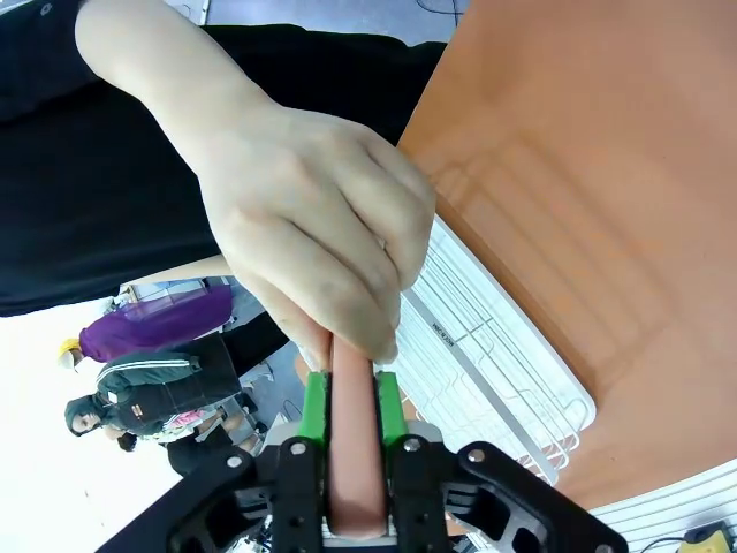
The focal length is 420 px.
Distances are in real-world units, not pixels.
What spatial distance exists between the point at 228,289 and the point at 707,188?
2569 millimetres

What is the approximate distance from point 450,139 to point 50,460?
5499 mm

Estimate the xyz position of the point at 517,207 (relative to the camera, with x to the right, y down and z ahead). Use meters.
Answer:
(0.172, -0.091, 0.458)

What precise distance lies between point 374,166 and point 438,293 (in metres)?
0.410

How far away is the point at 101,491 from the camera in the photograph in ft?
13.187

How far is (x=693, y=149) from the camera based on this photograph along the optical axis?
278 millimetres

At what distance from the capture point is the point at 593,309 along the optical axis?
0.423m

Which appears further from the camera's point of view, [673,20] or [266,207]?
[673,20]

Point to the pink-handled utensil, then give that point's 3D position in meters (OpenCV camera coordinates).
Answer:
(354,472), at (-0.004, 0.049, 0.103)

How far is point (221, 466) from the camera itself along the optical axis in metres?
0.095

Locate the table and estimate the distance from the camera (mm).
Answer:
(576, 173), 386 mm

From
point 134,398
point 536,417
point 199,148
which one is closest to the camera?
point 199,148

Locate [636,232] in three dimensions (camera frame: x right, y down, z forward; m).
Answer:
(0.267, -0.054, 0.355)

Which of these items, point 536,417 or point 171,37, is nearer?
point 171,37

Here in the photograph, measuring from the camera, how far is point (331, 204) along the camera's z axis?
7.09 inches

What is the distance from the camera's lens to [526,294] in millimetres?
490

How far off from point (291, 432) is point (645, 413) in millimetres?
464

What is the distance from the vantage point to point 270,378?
4.117m

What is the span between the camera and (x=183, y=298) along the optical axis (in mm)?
2346
